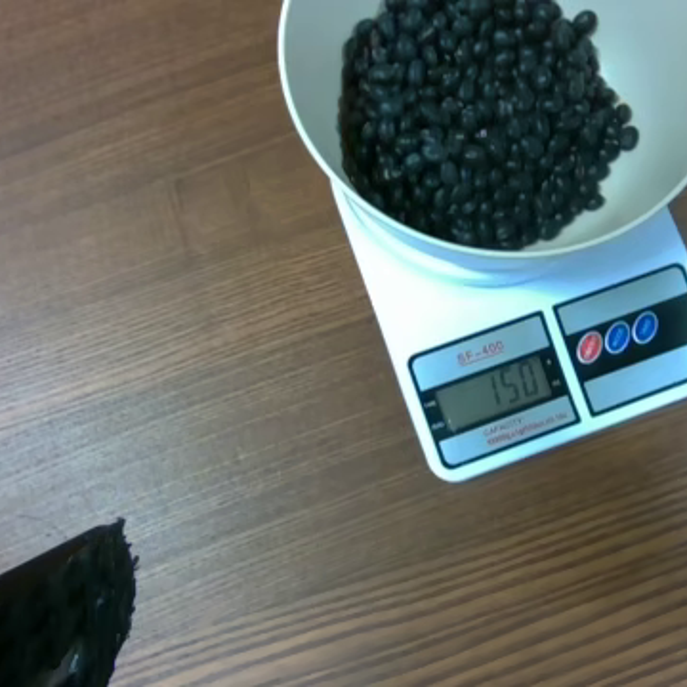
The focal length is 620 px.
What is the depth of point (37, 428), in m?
0.299
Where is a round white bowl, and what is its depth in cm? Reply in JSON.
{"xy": [665, 37], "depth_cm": 26.0}
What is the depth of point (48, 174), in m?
0.322
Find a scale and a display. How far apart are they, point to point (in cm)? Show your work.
Scale: at (544, 353), depth: about 29.1 cm
Display: at (481, 399), depth: about 28.8 cm
Difference across the image: about 3.7 cm
Depth difference = 29.1 - 28.8 = 0.3 cm
Straight-line distance = sqrt(difference across the image^2 + depth difference^2) = sqrt(3.7^2 + 0.3^2) = 3.7 cm
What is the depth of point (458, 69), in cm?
27.4
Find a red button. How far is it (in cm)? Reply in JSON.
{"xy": [592, 342], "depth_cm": 29.3}
